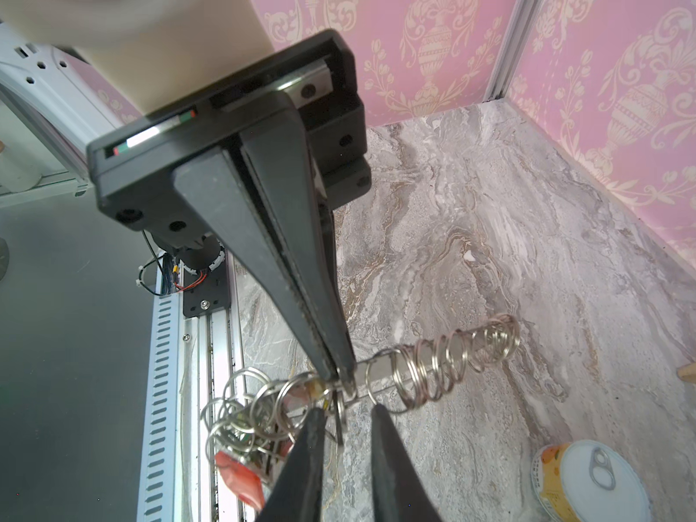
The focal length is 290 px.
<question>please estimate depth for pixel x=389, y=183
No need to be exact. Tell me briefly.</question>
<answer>Around 0.60 metres.</answer>
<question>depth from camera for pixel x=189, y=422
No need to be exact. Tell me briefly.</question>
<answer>Roughly 0.38 metres.</answer>
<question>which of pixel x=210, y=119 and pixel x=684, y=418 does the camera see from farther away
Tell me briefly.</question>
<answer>The farther one is pixel x=684, y=418.</answer>
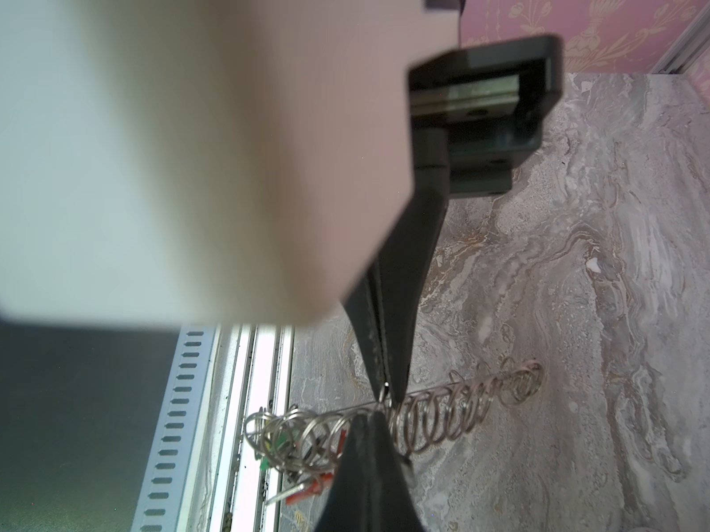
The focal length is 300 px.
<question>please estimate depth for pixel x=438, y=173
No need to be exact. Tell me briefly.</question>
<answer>Around 0.08 metres.</answer>
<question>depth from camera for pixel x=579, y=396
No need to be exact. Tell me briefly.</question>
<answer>Roughly 0.32 metres.</answer>
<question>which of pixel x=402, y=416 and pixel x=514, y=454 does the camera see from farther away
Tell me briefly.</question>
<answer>The farther one is pixel x=514, y=454.</answer>
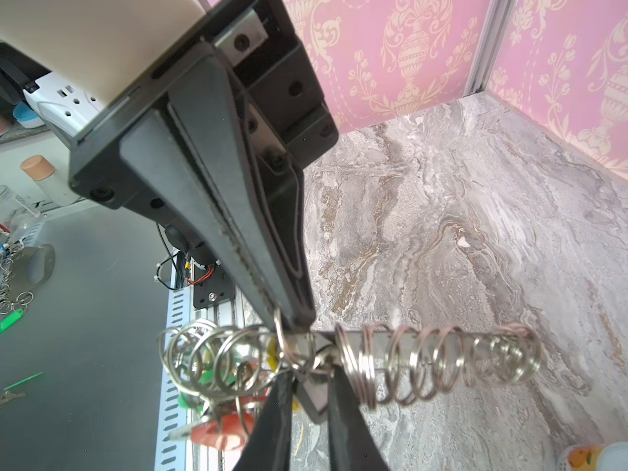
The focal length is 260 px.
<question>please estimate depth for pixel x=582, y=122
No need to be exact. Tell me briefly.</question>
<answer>Around 0.55 metres.</answer>
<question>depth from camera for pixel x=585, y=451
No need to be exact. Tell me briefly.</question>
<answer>Roughly 0.27 metres.</answer>
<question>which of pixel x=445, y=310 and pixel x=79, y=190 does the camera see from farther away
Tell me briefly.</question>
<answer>The farther one is pixel x=445, y=310.</answer>
